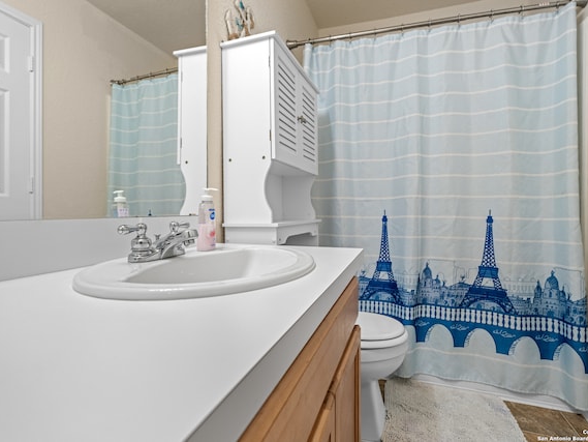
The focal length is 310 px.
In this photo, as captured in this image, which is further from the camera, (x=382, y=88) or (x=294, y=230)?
(x=382, y=88)

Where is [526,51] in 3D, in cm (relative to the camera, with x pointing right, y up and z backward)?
(118, 86, -155)

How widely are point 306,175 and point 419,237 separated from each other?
69 centimetres

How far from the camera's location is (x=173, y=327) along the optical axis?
0.36 meters

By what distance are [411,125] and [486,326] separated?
112 cm

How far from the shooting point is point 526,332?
1534mm

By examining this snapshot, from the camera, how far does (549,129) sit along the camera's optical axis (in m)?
1.51

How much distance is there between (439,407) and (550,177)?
4.05 ft

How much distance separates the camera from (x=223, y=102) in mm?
1272

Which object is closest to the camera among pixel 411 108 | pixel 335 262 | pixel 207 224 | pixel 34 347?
pixel 34 347

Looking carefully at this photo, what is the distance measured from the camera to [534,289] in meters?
1.53

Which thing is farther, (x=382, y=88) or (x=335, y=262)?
(x=382, y=88)

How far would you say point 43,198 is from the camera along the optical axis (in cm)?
64

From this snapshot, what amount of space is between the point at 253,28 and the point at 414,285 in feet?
4.94

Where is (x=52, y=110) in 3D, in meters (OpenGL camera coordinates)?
(-0.50, 0.23, -0.64)

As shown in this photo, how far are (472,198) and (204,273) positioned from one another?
1.43 m

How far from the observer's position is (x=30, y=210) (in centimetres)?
62

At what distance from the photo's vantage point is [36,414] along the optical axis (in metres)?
0.20

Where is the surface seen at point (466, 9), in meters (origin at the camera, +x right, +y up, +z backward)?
(1.19, 1.45, -2.11)

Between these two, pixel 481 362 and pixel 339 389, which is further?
pixel 481 362

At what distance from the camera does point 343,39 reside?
1.84m

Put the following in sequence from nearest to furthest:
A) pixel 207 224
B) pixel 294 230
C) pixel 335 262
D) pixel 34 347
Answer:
pixel 34 347, pixel 335 262, pixel 207 224, pixel 294 230

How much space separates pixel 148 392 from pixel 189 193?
941mm
